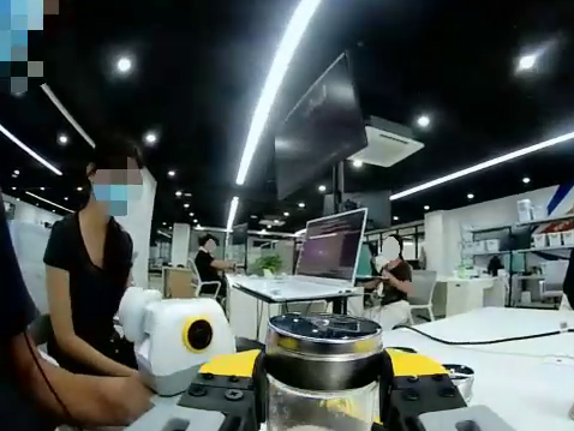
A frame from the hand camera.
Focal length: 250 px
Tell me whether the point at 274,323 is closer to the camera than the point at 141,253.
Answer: yes
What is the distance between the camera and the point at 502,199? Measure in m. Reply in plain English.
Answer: The picture puts the point at 502,199 at a depth of 4.01 m.
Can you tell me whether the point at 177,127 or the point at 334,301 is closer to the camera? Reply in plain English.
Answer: Of the two, the point at 177,127 and the point at 334,301, the one nearest the camera is the point at 334,301.
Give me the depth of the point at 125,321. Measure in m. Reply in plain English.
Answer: The scene depth at the point at 125,321 is 0.15 m.
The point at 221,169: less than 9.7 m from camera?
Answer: yes
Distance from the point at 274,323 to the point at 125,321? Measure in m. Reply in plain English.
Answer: A string stretched from the point at 125,321 to the point at 274,323 would measure 0.13 m.
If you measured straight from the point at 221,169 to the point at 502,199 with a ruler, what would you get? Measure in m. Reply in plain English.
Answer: The actual distance between the point at 221,169 and the point at 502,199 is close to 6.10 m.
